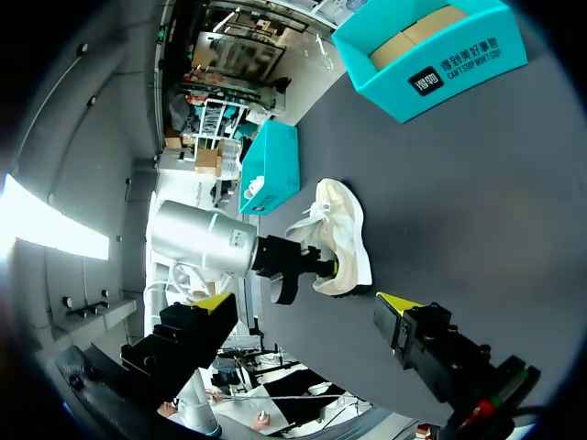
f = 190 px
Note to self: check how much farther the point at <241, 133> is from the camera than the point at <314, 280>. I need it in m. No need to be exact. 2.9
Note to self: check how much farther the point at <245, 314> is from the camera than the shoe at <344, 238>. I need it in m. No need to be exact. 1.0
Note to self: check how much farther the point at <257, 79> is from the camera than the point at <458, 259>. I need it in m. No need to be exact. 2.5
